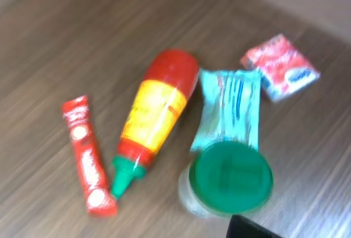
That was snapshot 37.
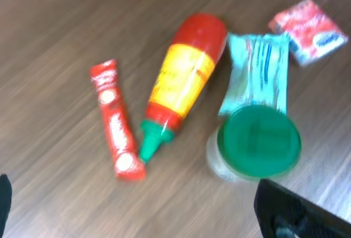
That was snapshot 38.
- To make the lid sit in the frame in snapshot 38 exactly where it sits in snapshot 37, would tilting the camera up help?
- yes
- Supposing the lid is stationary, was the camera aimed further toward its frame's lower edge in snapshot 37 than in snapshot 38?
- no
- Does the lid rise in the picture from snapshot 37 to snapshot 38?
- yes
